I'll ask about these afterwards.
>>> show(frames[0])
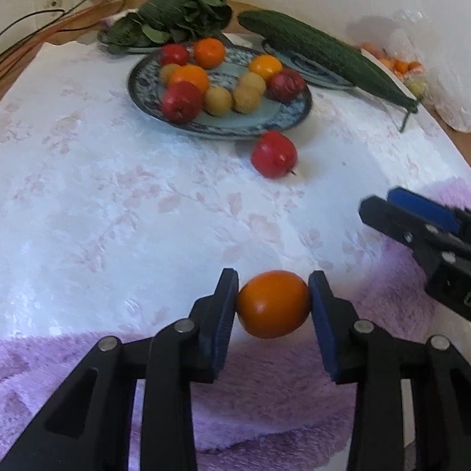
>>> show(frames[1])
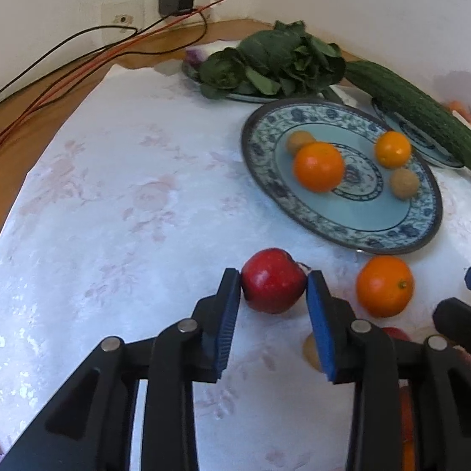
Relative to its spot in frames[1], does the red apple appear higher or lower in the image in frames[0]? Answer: higher
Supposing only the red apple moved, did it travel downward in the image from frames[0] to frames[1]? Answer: yes
